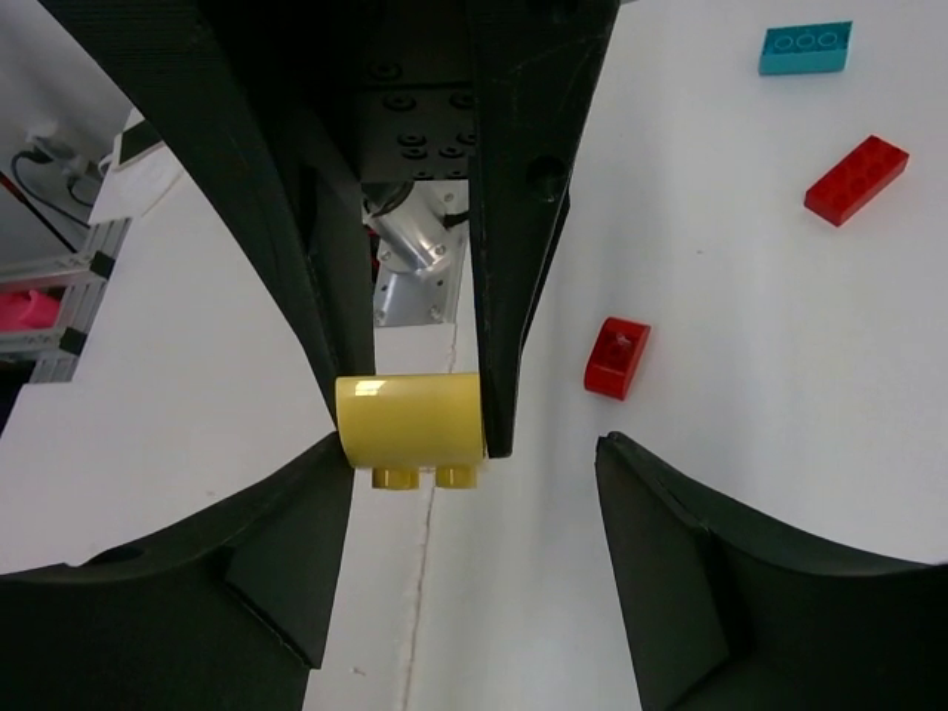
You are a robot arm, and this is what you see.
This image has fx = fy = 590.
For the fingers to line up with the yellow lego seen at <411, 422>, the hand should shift 1.4 centimeters to the left.
